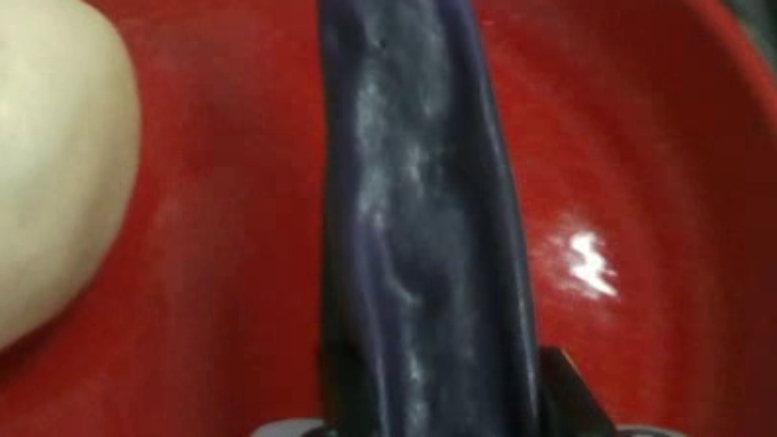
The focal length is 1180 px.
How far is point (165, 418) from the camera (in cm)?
26.6
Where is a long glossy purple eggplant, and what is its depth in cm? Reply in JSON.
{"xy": [413, 177], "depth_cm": 17.5}
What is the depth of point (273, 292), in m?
0.273
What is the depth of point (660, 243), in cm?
26.3
